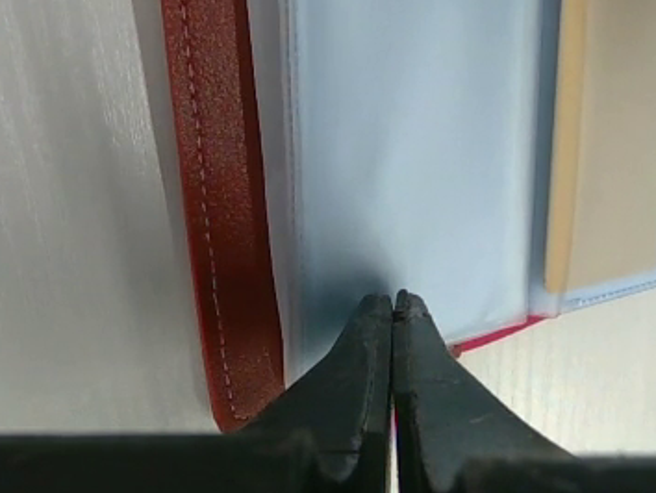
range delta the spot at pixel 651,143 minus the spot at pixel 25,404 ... 1.3in
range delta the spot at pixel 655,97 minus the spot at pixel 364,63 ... 1.1in
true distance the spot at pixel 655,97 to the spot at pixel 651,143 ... 0.4in
